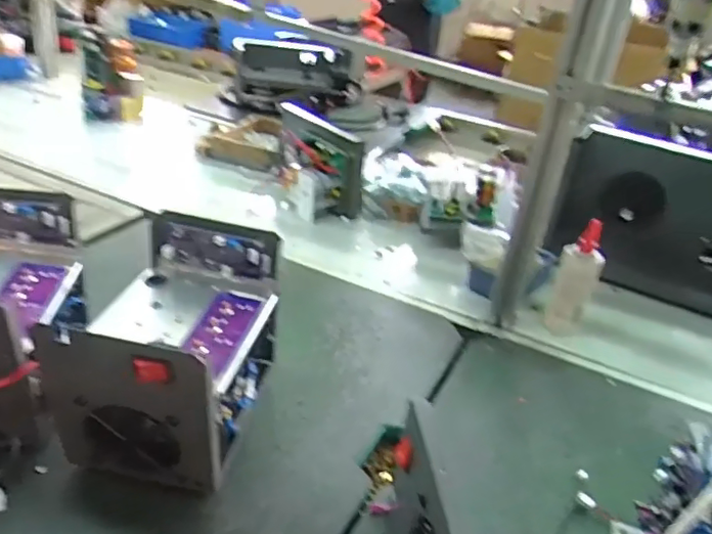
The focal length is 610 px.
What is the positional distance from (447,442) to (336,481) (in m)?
0.16

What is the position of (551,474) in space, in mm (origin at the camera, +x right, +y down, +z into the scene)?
(215, 227, 665)

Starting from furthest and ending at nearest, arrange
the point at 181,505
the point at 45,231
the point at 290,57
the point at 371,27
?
the point at 371,27 → the point at 290,57 → the point at 45,231 → the point at 181,505

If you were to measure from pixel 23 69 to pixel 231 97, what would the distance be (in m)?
0.57

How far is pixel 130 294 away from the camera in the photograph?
0.64m

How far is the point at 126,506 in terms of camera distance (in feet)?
1.85

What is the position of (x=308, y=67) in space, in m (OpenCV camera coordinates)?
(-0.126, -0.531, 1.609)

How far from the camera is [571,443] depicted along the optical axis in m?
0.70

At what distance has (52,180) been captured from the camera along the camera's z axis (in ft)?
3.82

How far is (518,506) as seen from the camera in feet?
2.09

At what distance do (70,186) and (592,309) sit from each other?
99.0cm

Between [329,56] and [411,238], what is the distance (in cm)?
71.4

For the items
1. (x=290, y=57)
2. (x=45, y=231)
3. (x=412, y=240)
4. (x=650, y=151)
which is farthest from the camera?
(x=290, y=57)

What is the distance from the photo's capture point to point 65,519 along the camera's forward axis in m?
0.55

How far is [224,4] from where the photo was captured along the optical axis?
1.38 metres

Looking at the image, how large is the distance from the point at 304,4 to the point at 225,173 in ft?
4.45

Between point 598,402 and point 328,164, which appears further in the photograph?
point 328,164

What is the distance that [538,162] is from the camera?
2.496 feet

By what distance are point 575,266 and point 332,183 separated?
1.538 feet

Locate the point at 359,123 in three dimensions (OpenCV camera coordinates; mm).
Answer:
(10, -402, 1694)

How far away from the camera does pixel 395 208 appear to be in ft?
3.96

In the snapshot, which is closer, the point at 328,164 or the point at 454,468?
the point at 454,468

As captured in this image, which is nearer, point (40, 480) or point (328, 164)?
point (40, 480)
